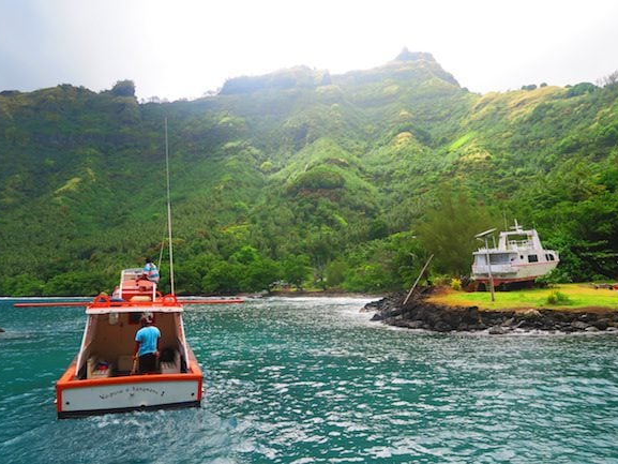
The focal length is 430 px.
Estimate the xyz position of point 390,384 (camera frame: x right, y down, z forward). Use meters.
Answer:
(3.40, 6.39, 17.96)

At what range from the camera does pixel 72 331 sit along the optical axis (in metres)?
42.6

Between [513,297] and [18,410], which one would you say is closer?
[18,410]

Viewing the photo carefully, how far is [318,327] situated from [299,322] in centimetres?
583

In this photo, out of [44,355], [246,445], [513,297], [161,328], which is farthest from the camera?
[513,297]

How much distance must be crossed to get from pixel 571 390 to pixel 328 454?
1049 centimetres

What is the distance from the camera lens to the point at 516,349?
24.1 meters

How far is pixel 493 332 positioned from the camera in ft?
99.2

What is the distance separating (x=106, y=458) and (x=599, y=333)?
95.3 feet

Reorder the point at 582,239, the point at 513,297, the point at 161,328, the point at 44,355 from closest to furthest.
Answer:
the point at 161,328, the point at 44,355, the point at 513,297, the point at 582,239

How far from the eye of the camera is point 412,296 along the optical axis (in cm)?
4864

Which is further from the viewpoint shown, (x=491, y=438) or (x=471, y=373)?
(x=471, y=373)

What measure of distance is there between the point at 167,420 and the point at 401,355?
15041mm

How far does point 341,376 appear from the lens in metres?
19.6

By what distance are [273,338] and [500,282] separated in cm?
2425

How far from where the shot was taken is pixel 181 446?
36.9ft

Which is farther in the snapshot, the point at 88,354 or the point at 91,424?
the point at 88,354

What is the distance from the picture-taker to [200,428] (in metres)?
12.7

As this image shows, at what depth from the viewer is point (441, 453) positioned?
1073cm

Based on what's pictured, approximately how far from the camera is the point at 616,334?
26.7 m

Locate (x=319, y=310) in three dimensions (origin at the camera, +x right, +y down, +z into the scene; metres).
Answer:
(1.47, 10.97, 59.75)

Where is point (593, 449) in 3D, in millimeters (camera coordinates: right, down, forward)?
(7027, 5372, 10656)

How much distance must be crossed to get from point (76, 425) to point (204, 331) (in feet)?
90.9
